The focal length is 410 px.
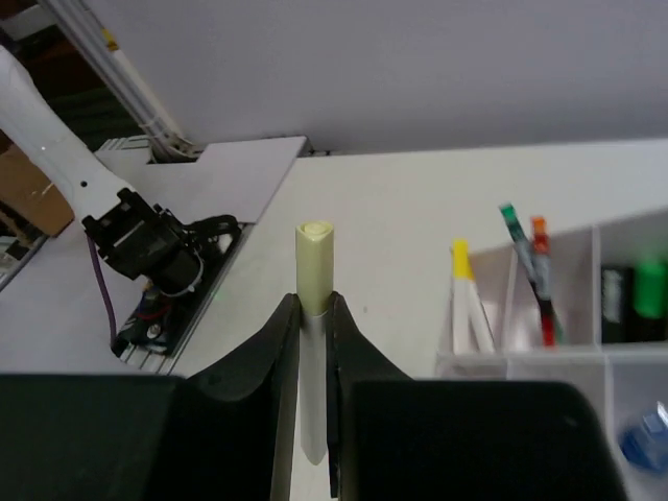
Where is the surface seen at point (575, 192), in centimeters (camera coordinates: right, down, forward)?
(25.8, -6.9, 43.3)

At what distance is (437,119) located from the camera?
57.3 cm

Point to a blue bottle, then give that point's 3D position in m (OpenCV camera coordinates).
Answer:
(641, 438), at (0.153, 0.090, 0.201)

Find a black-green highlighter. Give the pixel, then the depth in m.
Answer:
(648,291), 0.266 m

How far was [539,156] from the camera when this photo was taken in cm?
48.5

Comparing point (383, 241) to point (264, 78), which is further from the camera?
point (264, 78)

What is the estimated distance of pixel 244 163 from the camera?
700mm

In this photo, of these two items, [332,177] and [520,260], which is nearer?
[520,260]

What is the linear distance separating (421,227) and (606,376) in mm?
282

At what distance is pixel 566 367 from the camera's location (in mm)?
241

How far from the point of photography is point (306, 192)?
1.948 ft

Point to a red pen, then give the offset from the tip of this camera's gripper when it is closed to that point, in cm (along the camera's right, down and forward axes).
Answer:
(542, 287), offset (15.8, 0.6, 14.7)

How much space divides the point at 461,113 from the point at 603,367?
420 millimetres

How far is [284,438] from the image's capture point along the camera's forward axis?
0.079 metres

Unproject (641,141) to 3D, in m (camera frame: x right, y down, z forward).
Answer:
(0.338, -0.127, 0.445)

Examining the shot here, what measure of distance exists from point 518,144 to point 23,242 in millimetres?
899

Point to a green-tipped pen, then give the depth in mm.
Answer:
(517, 240), 302 mm

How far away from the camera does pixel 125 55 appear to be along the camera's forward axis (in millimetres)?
687

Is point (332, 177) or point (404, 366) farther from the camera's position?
point (332, 177)

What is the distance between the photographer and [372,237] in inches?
19.45

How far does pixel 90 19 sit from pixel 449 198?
0.629 m

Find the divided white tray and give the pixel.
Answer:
(522, 360)
